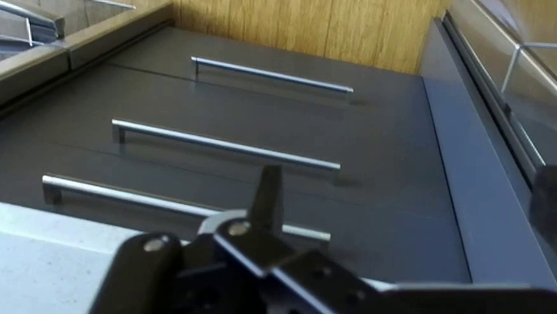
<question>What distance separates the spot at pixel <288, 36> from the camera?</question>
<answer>49.5 inches.</answer>
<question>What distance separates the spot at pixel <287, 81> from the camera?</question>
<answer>39.1 inches.</answer>
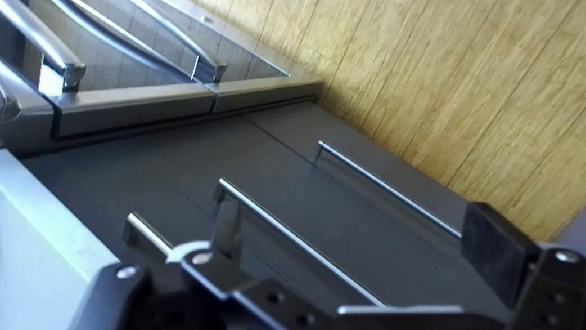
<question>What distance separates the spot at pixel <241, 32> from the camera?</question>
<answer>49.9 inches.</answer>
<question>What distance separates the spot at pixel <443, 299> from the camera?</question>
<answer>23.8 inches.</answer>
